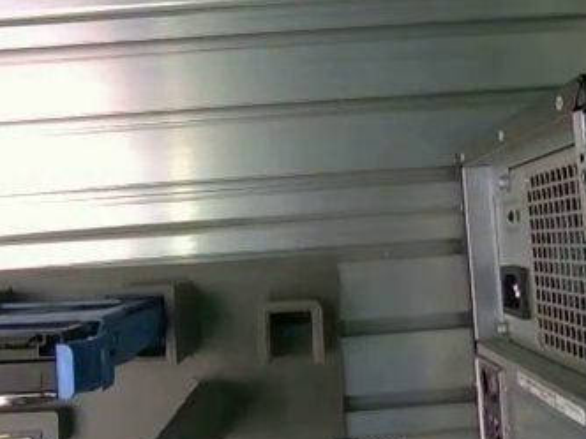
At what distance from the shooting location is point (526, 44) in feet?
1.233

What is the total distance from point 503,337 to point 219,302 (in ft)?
0.483

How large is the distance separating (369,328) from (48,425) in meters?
0.170

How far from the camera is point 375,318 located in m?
0.372

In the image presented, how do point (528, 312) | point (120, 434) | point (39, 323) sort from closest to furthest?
point (39, 323) → point (528, 312) → point (120, 434)

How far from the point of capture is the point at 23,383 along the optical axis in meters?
0.219

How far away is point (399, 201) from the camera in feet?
1.227

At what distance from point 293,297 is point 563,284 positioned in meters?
0.145

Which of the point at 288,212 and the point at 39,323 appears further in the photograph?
the point at 288,212

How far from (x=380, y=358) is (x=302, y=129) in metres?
0.129

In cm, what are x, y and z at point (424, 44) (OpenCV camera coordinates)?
(7.2, -9.5, 37.7)

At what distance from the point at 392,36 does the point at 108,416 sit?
251mm

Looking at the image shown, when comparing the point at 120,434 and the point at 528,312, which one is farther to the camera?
the point at 120,434

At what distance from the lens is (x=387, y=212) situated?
374 millimetres

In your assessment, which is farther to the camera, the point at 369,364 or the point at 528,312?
the point at 369,364

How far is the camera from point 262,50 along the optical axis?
0.378 metres

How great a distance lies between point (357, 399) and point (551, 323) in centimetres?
12.3

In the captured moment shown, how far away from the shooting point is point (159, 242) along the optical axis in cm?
37.6

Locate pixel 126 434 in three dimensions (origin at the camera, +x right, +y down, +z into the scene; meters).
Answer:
(-0.086, 0.111, 0.364)

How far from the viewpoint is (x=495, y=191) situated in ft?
1.165

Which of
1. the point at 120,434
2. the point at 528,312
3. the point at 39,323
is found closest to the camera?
the point at 39,323

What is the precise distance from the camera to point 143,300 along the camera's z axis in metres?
0.322

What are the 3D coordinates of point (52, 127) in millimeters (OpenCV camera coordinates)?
(-129, -49, 379)
